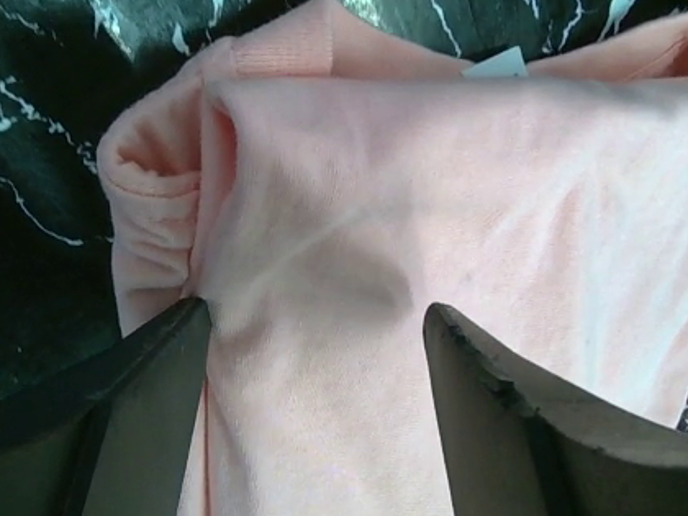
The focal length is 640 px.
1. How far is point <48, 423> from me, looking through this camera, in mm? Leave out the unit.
76
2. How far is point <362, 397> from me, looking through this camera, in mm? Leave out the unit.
172
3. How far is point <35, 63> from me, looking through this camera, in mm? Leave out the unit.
114
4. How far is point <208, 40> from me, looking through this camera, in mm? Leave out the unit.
130
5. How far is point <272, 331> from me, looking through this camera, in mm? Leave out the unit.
151
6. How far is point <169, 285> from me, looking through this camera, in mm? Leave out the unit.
140
